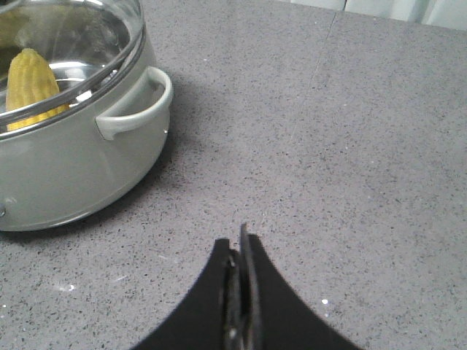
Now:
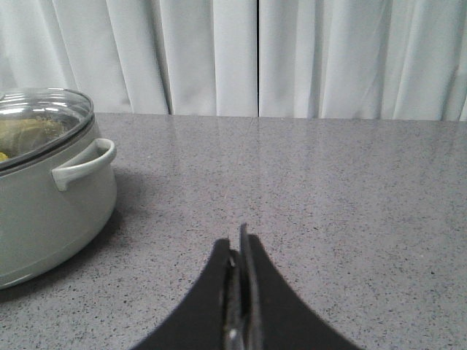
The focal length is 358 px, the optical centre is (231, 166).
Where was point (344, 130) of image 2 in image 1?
[455, 49]
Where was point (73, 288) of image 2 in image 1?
[122, 233]
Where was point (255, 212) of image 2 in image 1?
[326, 165]
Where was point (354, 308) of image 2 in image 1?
[428, 319]
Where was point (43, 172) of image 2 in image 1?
[86, 121]
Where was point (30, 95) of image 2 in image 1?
out of view
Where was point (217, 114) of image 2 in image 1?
[292, 0]
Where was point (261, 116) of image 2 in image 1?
[348, 10]
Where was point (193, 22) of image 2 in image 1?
out of view
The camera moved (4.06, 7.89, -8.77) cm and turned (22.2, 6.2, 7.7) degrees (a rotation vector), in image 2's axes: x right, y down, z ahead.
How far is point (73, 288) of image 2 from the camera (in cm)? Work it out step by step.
In image 1: (122, 233)
Lens distortion: small
Without the rotation = (122, 233) rotated by (-22.2, -6.2, -7.7) degrees = (76, 425)
Parallax in y = 425 - 288 = 137 px
Pixels from centre = 425 - 166 = 259 px
Depth = (focal length × move down - pixels from centre × move ahead) / parallax = (358 × 7.89 - 259 × (-8.77)) / 137 = (2824.62 - (-2271.43)) / 137 = 5096.05 / 137 = 37.2 cm
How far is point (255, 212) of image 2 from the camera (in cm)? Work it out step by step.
In image 1: (326, 165)
Lens distortion: small
Without the rotation = (326, 165) rotated by (-22.2, -6.2, -7.7) degrees = (299, 298)
Parallax in y = 298 - 212 = 86 px
Pixels from centre = 298 - 166 = 132 px
Depth = (focal length × move down - pixels from centre × move ahead) / parallax = (358 × 7.89 - 132 × (-8.77)) / 86 = (2824.62 - (-1157.64)) / 86 = 3982.26 / 86 = 46.3 cm
